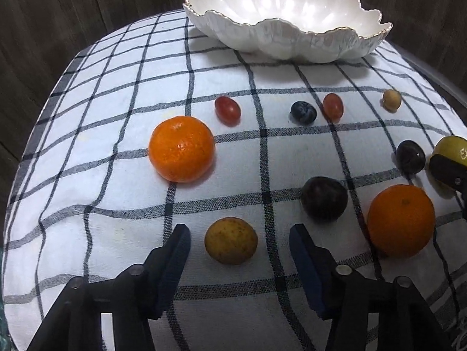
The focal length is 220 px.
<question>To slide the mandarin at (182, 143) until it touches the blueberry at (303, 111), which way, right or left, must the mandarin at (182, 143) be pushed as seen in the image?
Options: left | right</question>
<answer>right</answer>
<question>Is it a mistake to try to cover the blueberry with a cloth cut exactly to the outline of the mandarin at (182, 143)?
Options: no | yes</question>
<answer>no</answer>
<question>Which would be more likely to stick out past the edges of a small coaster if placed on it, the mandarin at (182, 143) or the blueberry?
Options: the mandarin | the blueberry</question>
<answer>the mandarin</answer>
<question>In a horizontally flipped copy of this image, which side of the blueberry would the mandarin at (182, 143) be on, left or right?
Options: left | right</question>
<answer>right</answer>
